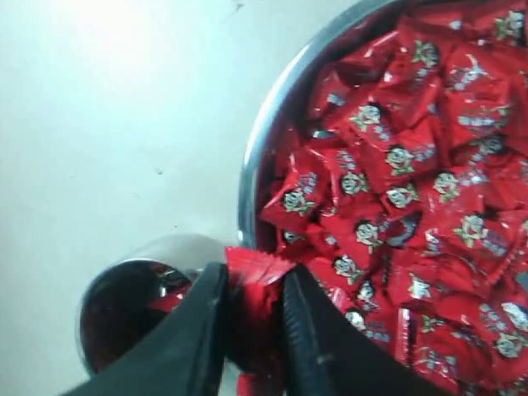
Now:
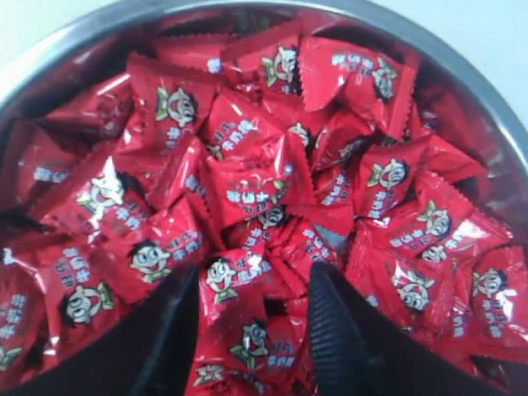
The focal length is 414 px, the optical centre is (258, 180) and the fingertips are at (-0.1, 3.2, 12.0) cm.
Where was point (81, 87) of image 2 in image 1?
[361, 42]
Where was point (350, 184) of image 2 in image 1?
out of view
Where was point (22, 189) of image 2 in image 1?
[320, 106]
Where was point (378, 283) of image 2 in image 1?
out of view
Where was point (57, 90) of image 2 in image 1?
[345, 45]
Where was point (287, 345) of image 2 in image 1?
[500, 238]
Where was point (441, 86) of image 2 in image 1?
out of view
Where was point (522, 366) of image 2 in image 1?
out of view
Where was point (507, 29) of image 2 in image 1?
out of view
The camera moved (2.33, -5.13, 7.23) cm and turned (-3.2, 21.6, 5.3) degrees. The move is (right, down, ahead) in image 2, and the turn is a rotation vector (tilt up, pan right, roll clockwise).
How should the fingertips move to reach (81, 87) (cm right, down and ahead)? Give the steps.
In image 1: (361, 42)
Lens distortion: small
Corrected for the turn = (361, 42) rotated by (3.2, -21.6, -5.3) degrees = (189, 16)
Disparity in x = 189 - 81 = 108 px
Pixels from centre = 189 - 258 = -69 px
Depth = (focal length * move right - pixels from centre * move ahead) / disparity = (414 * 2.33 - (-69) * 7.23) / 108 = (964.62 - (-498.87)) / 108 = 1463.49 / 108 = 13.6 cm
Right of the camera = (x - centre x) * depth / focal length = (81 - 258) * 13.6 / 414 = -5.8 cm
Down from the camera = (y - centre y) * depth / focal length = (87 - 180) * 13.6 / 414 = -3.1 cm
From the fingertips = (right, down, depth) - fingertips = (-5.8, -3.1, 13.6) - (-0.1, 3.2, 12.0) = (-5.7, -6.3, 1.6) cm
Would the fingertips close on that exact spot? no
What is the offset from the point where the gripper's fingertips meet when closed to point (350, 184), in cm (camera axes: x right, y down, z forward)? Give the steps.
In image 1: out of view, so can't triangulate
Depth by eye ≈ 16.5 cm
Right of the camera = (x - centre x) * depth / focal length = (350 - 258) * 16.5 / 414 = 3.7 cm
Down from the camera = (y - centre y) * depth / focal length = (184 - 180) * 16.5 / 414 = 0.2 cm
From the fingertips = (right, down, depth) - fingertips = (3.7, 0.2, 16.5) - (-0.1, 3.2, 12.0) = (3.8, -3.0, 4.5) cm
Would the fingertips close on that exact spot? no
